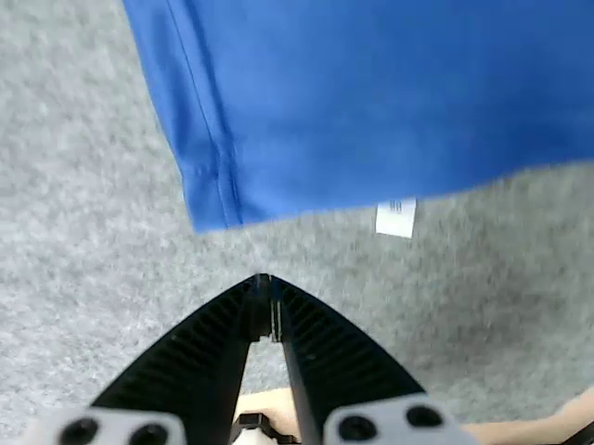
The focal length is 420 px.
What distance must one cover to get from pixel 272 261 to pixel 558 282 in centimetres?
12.8

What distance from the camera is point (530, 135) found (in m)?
0.147

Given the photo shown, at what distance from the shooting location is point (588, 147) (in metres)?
0.150

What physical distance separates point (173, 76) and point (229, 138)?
26 millimetres

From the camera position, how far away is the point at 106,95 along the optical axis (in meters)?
0.145

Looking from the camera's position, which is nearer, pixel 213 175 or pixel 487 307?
pixel 213 175

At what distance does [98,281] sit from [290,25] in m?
0.135

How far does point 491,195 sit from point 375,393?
0.370 ft

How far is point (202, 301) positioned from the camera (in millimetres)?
195

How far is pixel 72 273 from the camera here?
186 millimetres

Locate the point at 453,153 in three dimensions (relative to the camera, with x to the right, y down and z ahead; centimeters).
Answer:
(5.9, -2.3, 14.9)

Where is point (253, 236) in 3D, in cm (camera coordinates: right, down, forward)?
(-1.3, 0.8, 17.6)

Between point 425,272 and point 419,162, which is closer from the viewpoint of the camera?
point 419,162

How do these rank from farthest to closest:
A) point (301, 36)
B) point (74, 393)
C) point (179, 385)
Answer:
1. point (74, 393)
2. point (301, 36)
3. point (179, 385)

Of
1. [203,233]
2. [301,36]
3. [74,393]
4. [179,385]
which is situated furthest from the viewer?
[74,393]

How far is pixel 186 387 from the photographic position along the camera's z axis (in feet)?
0.280

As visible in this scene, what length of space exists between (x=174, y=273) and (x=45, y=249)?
5.4 centimetres

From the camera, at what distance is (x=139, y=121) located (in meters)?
0.150

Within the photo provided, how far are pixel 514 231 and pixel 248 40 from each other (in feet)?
0.424

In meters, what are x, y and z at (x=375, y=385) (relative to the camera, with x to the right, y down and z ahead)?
(0.018, 0.033, 0.085)

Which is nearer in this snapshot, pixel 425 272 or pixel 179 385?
pixel 179 385

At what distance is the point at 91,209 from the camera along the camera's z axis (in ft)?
0.554

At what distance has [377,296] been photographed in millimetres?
193
